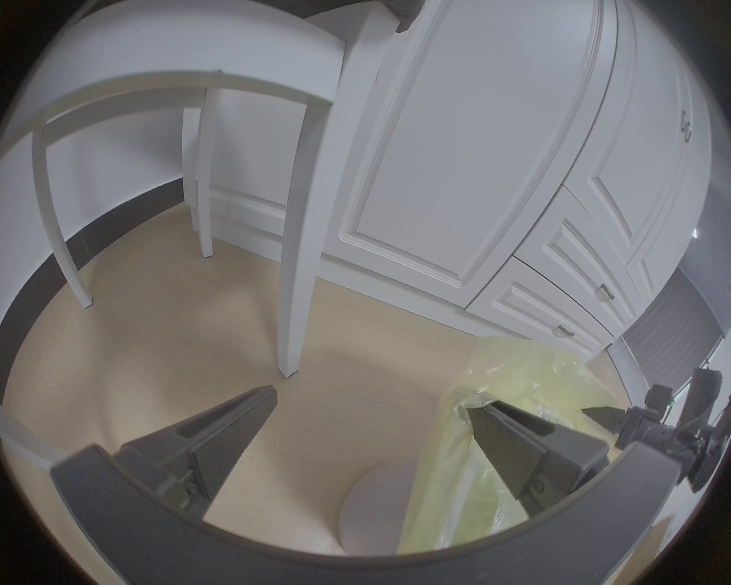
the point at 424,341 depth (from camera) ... 47.1 cm.
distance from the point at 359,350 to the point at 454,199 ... 34.4 cm.
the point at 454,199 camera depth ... 32.0 cm.
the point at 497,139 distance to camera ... 23.5 cm.
